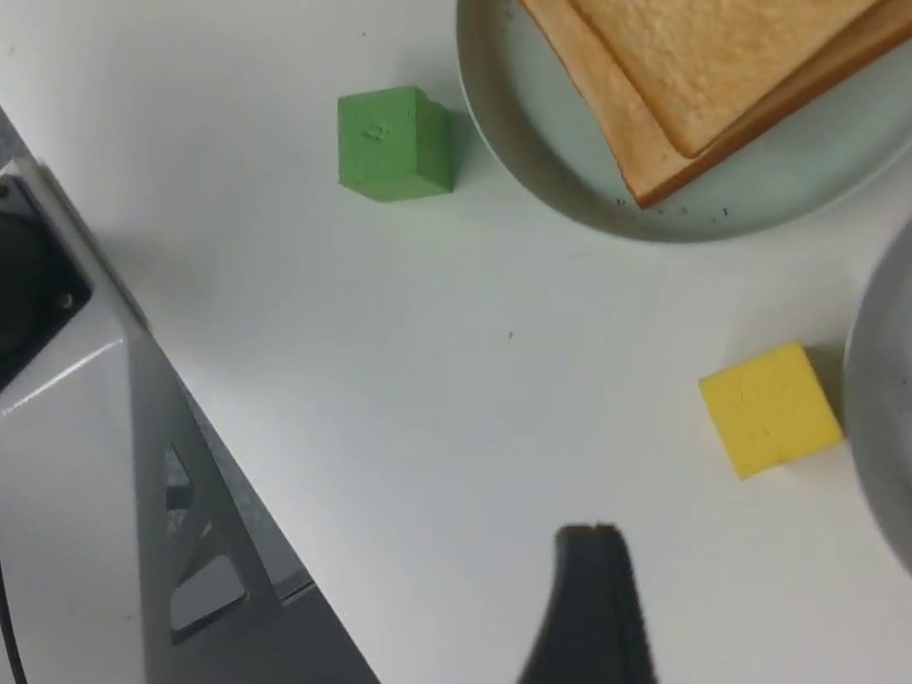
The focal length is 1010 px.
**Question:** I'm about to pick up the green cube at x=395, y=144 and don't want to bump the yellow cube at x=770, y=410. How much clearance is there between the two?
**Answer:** 5.1 inches

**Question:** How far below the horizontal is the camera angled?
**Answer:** 67 degrees

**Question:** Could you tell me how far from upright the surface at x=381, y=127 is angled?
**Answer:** 88 degrees

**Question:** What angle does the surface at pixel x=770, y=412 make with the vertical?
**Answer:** 89 degrees

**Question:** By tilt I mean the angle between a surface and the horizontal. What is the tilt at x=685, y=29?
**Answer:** 5 degrees

